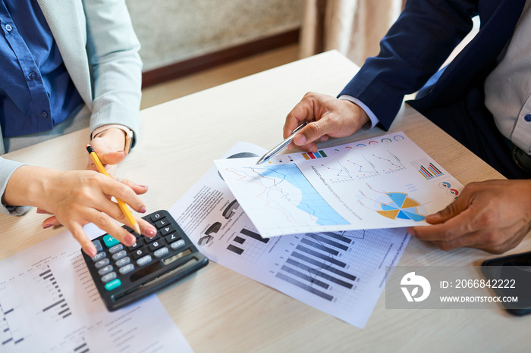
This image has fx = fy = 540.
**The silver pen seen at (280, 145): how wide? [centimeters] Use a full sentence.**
The real width of the silver pen seen at (280, 145) is roughly 0.9 cm.

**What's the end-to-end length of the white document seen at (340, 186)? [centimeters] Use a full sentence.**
The longest measurement of the white document seen at (340, 186) is around 28.6 cm.

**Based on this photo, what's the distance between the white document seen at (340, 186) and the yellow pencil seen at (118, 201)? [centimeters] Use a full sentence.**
distance from the white document seen at (340, 186) to the yellow pencil seen at (118, 201) is roughly 27.6 cm

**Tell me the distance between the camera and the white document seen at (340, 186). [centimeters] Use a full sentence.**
From where the picture was taken, the white document seen at (340, 186) is about 68.6 cm away.

